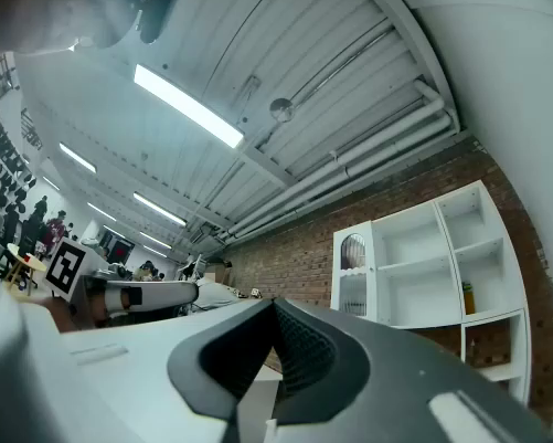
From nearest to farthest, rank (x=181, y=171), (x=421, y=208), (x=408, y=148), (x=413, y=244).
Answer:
(x=421, y=208) → (x=413, y=244) → (x=408, y=148) → (x=181, y=171)

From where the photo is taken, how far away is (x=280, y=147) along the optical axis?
5.825 ft

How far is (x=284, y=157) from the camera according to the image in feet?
6.188

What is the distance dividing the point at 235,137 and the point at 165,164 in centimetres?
168.2

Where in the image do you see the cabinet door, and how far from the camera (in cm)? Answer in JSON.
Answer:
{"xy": [352, 272], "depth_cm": 95.1}

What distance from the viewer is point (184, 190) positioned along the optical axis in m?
2.798

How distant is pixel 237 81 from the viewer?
121.0 centimetres

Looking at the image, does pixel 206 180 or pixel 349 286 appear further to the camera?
pixel 206 180

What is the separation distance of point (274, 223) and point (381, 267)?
6.192ft

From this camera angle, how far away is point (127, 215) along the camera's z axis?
411.6cm

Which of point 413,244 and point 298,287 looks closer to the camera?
point 413,244

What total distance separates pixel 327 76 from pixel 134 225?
6.047 metres

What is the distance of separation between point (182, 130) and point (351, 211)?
2148mm

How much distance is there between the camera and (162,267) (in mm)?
4550

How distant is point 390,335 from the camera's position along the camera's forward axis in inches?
2.23

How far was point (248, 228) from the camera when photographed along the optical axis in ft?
8.844

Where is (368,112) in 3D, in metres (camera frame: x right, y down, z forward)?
(0.834, -0.996, 1.241)

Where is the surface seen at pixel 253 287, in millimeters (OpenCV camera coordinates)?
(-329, 941, 2262)
